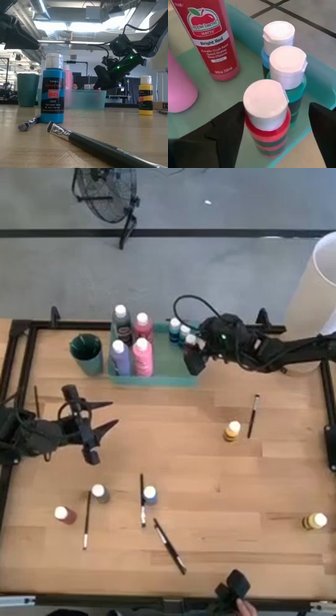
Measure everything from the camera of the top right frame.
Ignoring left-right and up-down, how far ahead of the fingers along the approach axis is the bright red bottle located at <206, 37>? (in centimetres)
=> 7.1cm.
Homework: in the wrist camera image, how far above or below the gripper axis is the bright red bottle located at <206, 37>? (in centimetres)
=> Up by 4.5cm.
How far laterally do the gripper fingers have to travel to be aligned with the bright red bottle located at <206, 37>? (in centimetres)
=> Left by 7.2cm.
